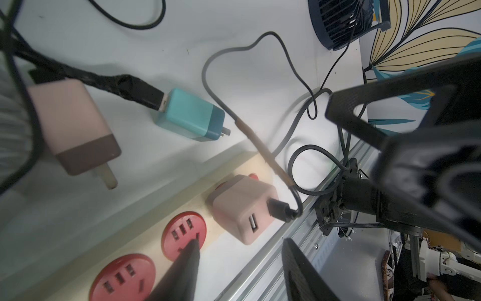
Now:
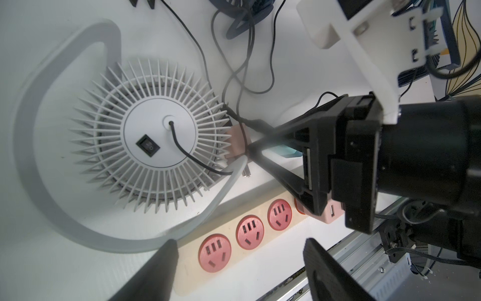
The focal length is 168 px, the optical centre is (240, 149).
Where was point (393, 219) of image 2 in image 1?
[327, 194]
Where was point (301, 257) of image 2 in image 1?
[230, 268]
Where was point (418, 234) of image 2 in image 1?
[346, 203]
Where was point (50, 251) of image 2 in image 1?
out of view
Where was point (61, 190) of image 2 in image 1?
out of view
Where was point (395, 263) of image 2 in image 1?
[327, 235]
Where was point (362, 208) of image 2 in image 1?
moved
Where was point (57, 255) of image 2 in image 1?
out of view
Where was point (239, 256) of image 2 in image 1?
out of view
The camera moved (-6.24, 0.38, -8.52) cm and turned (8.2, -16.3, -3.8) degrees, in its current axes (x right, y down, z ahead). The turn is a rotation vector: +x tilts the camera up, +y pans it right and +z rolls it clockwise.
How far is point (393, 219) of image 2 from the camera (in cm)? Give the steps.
Same point in image 1: (327, 194)
Lens distortion: small
With the camera's turn undone = (327, 194) rotated by (-8.2, 16.3, 3.8) degrees = (404, 245)
Disparity in y = 245 − 219 = 26 px
Pixels from centre = 245 − 149 = 96 px
Depth = (focal length × move down − pixels from centre × move ahead) / disparity = (168 × 0.38 − 96 × (-8.52)) / 26 = (63.84 − (-817.92)) / 26 = 881.76 / 26 = 33.9 cm
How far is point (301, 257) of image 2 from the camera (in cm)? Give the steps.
Same point in image 1: (230, 268)
Lens distortion: small, but non-square pixels can throw off triangulation
Depth by eye ≈ 26.1 cm
